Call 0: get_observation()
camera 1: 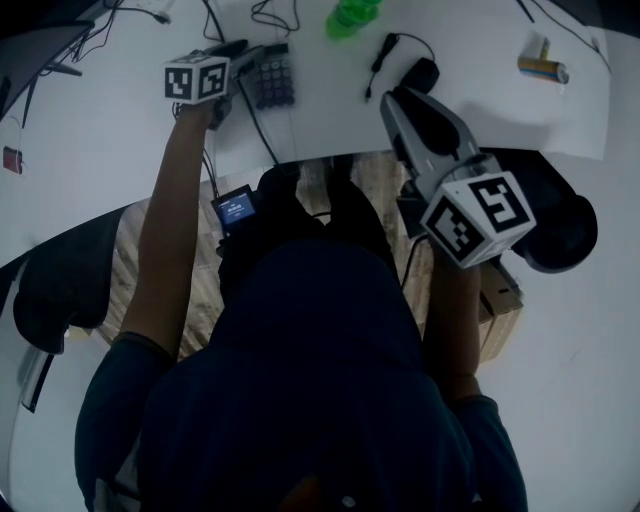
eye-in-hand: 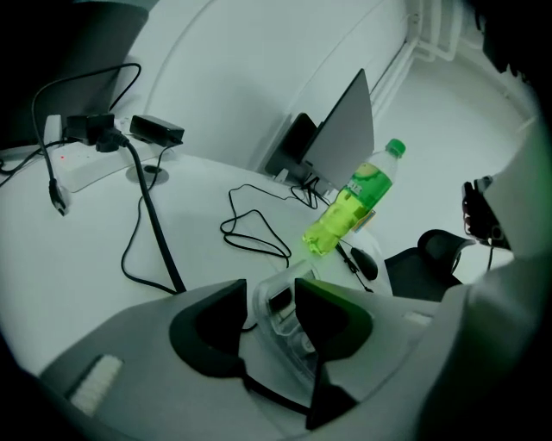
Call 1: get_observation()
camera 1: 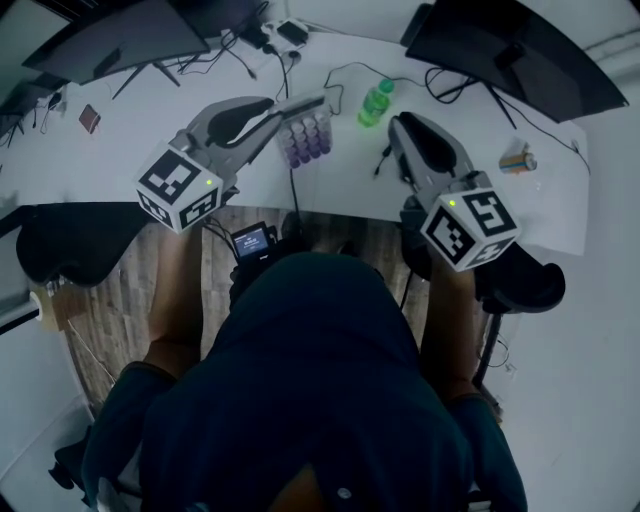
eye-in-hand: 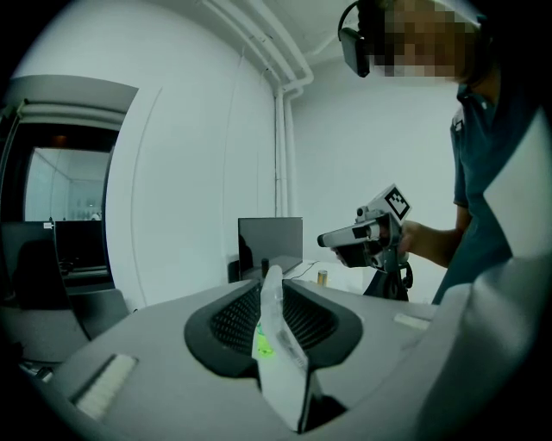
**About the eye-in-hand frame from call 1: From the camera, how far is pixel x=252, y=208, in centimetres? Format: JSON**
{"value_cm": 90.4}

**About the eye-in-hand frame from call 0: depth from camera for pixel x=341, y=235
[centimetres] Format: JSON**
{"value_cm": 21.5}

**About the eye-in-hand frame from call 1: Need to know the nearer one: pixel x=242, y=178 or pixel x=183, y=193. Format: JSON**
{"value": "pixel x=183, y=193"}

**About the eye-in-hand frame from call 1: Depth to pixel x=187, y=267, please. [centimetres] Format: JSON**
{"value_cm": 50.9}

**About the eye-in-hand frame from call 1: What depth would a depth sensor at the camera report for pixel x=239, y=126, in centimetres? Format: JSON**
{"value_cm": 78.3}

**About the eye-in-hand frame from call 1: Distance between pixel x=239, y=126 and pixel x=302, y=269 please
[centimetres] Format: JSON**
{"value_cm": 126.0}

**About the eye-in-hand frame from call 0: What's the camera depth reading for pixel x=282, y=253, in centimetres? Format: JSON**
{"value_cm": 18.6}

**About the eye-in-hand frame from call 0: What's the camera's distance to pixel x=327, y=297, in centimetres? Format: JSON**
{"value_cm": 6.1}

